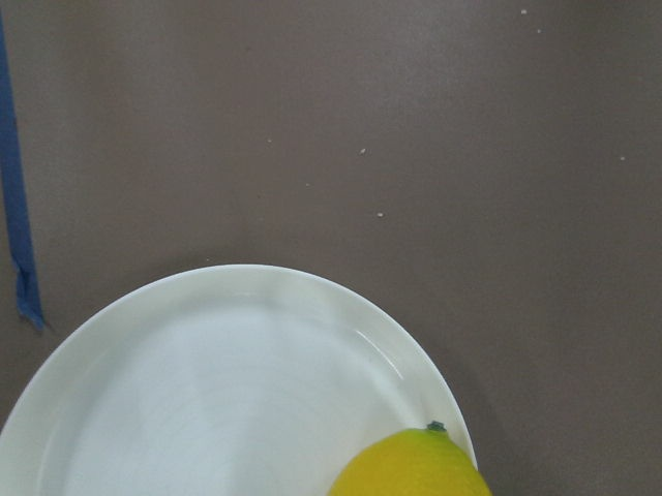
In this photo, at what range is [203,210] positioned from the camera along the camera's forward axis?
223 mm

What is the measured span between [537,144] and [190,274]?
0.18m

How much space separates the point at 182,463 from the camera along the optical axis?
0.636 ft

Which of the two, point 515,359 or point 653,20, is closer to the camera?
point 515,359

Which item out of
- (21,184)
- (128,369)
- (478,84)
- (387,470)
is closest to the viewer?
(387,470)

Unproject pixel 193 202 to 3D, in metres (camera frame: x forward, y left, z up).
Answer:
(0.224, 0.064, 0.023)

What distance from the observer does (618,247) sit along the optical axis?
22.9 centimetres

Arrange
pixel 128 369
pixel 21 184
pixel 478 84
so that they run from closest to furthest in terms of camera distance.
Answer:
pixel 128 369 < pixel 21 184 < pixel 478 84

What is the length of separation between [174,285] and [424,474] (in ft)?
0.39

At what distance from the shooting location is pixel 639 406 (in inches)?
8.41

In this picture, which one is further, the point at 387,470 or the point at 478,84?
the point at 478,84

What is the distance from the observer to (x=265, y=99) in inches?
9.32

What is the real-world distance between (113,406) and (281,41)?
0.615ft

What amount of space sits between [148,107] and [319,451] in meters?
0.18

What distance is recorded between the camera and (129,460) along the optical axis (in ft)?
0.63

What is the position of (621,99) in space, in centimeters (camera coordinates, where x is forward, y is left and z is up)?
(24.6, -14.9, 7.8)

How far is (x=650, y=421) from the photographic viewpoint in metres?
0.21

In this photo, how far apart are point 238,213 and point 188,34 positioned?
98 millimetres

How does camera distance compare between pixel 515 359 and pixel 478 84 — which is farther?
pixel 478 84

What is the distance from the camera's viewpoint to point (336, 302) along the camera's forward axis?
8.01 inches

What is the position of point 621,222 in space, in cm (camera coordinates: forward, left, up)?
(23.2, -14.0, 1.4)

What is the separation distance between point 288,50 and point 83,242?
0.14 metres

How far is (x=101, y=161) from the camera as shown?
0.742 feet
